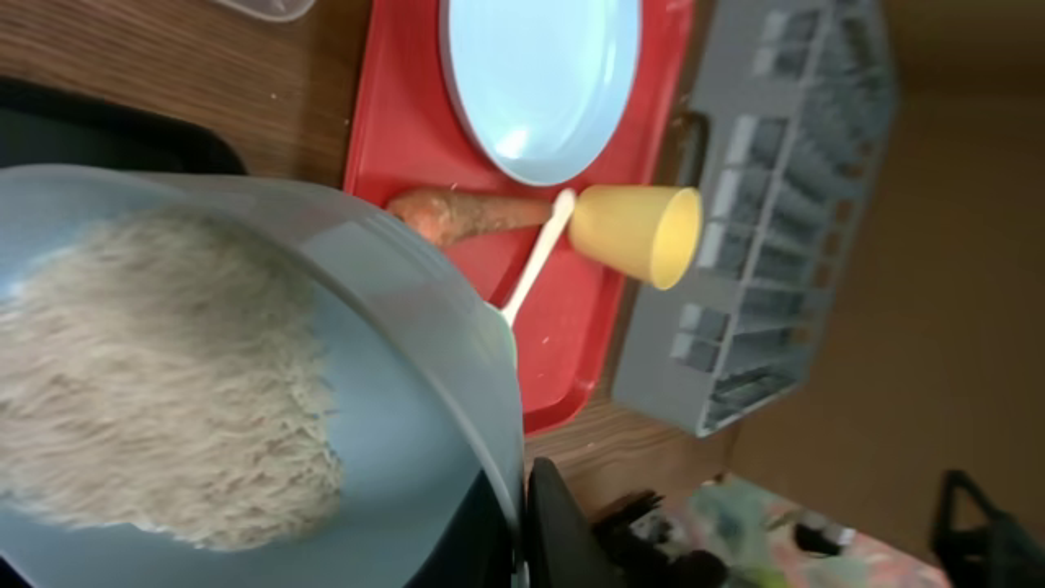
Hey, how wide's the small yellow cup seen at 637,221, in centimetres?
about 6.6 centimetres
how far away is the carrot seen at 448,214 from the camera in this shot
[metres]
about 0.284 metres
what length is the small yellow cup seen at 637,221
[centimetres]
about 10.0 centimetres
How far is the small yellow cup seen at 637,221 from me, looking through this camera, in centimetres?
about 37.9 centimetres
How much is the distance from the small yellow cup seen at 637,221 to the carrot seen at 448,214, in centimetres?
about 15.4 centimetres
